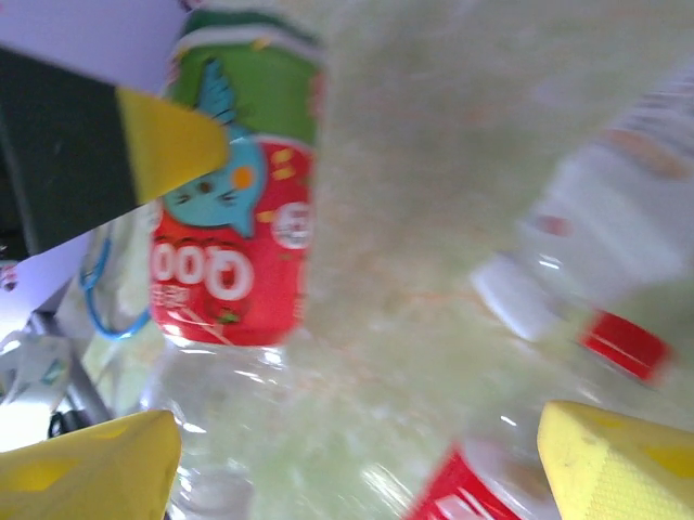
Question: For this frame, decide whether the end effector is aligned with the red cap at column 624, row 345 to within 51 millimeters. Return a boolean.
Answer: False

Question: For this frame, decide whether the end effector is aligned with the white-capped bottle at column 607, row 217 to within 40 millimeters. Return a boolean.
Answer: False

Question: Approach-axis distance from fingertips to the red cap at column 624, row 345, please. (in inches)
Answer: 2.5

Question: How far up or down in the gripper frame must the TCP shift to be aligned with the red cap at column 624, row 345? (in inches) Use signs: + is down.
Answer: 1.0

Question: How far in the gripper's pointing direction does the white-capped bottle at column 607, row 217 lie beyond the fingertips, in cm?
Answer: 8.0

